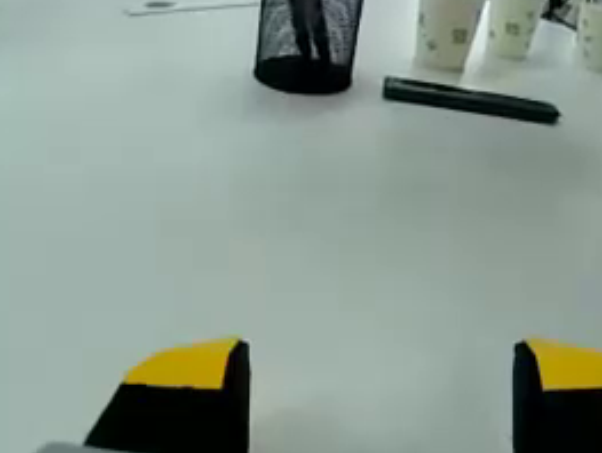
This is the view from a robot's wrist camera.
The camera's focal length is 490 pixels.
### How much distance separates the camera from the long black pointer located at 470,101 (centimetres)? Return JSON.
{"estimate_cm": 35.9}

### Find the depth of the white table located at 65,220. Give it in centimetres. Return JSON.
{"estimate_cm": 21.3}

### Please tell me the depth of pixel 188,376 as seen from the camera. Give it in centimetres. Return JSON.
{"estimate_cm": 10.2}

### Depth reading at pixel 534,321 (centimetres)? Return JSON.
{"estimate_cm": 18.5}

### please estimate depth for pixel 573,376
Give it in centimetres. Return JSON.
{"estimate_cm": 9.0}

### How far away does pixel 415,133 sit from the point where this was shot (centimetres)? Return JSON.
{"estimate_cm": 32.3}

